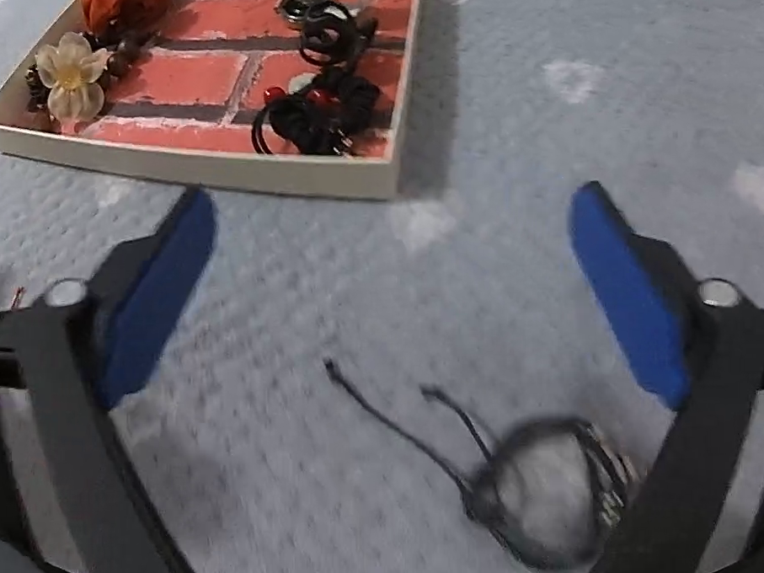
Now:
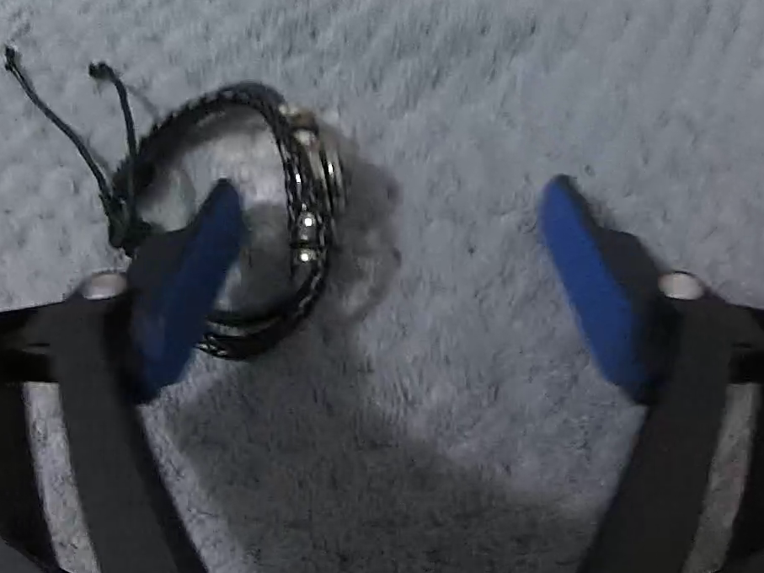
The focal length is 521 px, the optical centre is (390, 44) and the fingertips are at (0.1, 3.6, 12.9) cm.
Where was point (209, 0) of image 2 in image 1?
[514, 334]
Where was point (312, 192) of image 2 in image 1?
[614, 481]
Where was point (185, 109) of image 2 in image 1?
[517, 428]
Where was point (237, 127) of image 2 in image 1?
[552, 436]
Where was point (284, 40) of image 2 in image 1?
[578, 370]
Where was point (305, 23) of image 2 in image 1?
[592, 356]
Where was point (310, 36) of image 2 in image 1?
[596, 366]
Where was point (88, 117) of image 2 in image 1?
[426, 428]
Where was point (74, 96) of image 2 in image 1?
[407, 409]
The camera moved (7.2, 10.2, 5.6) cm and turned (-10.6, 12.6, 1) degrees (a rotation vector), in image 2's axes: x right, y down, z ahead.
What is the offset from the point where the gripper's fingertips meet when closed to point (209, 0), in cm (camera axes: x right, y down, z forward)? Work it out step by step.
Match in image 1: (514, 334)
Lens distortion: too large to triangulate
Estimated depth: about 17.4 cm
Right of the camera: about -6.4 cm
Down from the camera: about -1.5 cm
From the fingertips = (right, down, depth) - fingertips = (-6.4, -1.5, 17.4) - (0.1, 3.6, 12.9) = (-6.5, -5.1, 4.5) cm
Would closing now pinch that exact spot? no
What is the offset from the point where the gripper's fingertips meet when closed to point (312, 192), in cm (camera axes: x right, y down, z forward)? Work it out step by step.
Match in image 1: (614, 481)
Lens distortion: too large to triangulate
Estimated depth: about 11.1 cm
Right of the camera: about -1.7 cm
Down from the camera: about 3.3 cm
From the fingertips = (right, down, depth) - fingertips = (-1.7, 3.3, 11.1) - (0.1, 3.6, 12.9) = (-1.8, -0.3, -1.8) cm
Would closing now pinch that exact spot? yes
